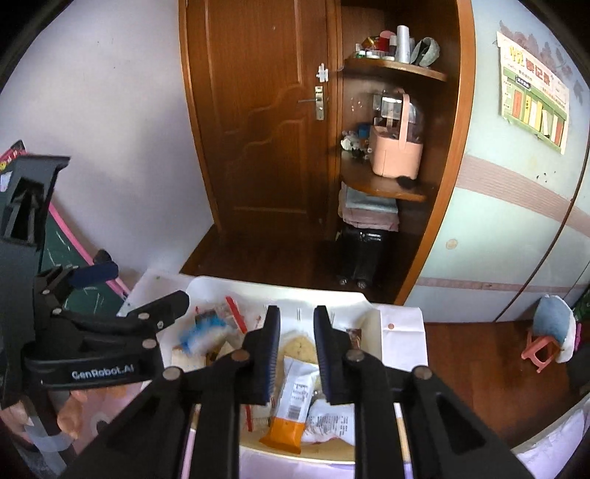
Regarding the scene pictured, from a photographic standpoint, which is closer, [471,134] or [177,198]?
[471,134]

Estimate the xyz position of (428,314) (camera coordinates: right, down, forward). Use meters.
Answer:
(0.680, 0.309, 0.985)

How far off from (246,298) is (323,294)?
13.1cm

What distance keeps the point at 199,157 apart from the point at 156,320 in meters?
1.48

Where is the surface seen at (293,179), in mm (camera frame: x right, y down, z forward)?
(-14, -457, 1330)

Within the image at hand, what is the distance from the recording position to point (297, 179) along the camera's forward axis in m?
1.32

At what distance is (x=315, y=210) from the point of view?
145.3cm

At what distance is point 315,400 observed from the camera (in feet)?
0.79

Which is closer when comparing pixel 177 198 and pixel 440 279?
pixel 440 279

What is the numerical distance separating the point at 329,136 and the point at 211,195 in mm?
917

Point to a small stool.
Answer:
(542, 346)

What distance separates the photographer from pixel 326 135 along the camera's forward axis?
3.603 feet

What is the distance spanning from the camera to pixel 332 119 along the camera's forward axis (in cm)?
102.1

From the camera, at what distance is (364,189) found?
70.5 cm

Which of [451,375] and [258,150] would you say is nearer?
[451,375]

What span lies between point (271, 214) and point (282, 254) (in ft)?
0.94

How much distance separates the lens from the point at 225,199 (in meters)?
1.53

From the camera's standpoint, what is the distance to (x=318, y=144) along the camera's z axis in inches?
45.09
